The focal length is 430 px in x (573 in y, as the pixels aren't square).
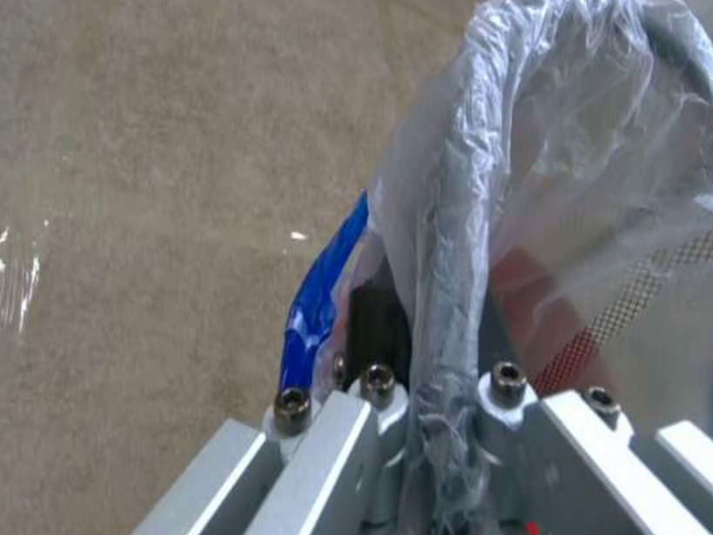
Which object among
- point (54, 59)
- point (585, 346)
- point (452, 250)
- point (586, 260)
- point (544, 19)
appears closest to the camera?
point (452, 250)

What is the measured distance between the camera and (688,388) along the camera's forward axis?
18.1 centimetres

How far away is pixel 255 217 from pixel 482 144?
1.718ft

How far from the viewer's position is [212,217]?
1.872 ft

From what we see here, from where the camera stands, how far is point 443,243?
0.098 m

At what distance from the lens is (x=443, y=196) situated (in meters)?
0.101

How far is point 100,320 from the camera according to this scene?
461 millimetres

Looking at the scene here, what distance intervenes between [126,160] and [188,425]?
28.1 cm

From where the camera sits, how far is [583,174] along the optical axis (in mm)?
147

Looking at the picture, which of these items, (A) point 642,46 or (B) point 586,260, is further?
(B) point 586,260

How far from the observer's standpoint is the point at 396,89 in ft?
2.869

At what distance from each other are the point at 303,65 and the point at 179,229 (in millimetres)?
366

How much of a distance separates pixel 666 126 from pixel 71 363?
0.501 metres

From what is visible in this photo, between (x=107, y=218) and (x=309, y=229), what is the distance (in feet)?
0.825

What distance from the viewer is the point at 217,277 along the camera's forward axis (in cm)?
53.5

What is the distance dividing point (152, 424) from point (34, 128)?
12.69 inches

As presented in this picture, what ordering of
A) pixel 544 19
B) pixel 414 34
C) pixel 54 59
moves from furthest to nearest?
pixel 414 34
pixel 54 59
pixel 544 19

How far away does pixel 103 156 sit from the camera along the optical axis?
0.551 metres

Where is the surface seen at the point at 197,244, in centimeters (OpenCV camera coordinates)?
(-20.0, -2.2, 54.5)

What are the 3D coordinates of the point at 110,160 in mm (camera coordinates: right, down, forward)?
(-311, -102, 552)

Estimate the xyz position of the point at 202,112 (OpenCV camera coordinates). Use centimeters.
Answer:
(-22.7, -17.2, 64.4)

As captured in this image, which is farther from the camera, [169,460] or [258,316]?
[258,316]
